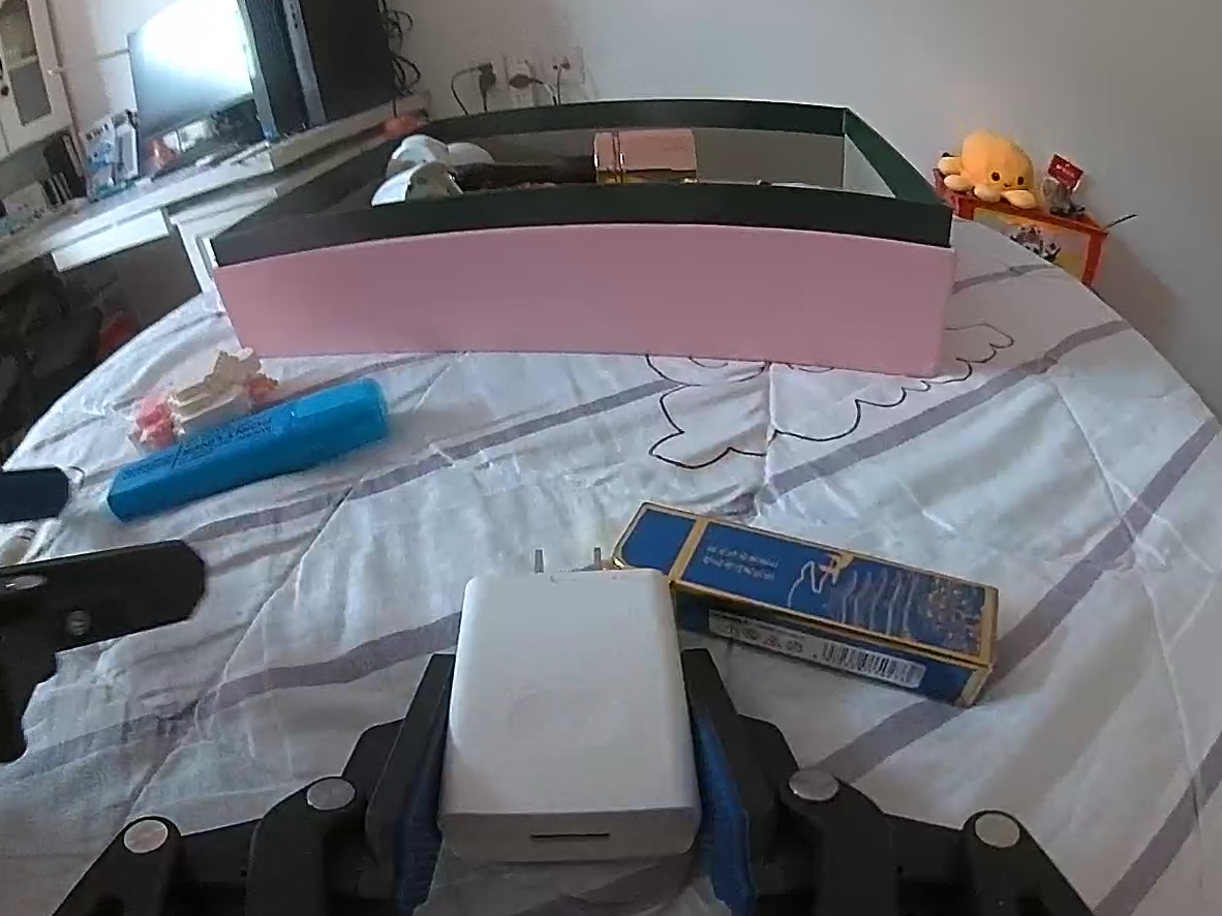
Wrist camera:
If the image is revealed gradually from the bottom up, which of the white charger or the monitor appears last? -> The monitor.
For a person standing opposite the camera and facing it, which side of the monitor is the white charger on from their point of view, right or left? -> Left.
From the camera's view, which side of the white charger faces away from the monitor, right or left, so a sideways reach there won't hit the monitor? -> Right.
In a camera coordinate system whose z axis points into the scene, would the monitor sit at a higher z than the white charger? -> Yes.
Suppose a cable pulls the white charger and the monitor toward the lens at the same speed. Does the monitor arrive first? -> No.
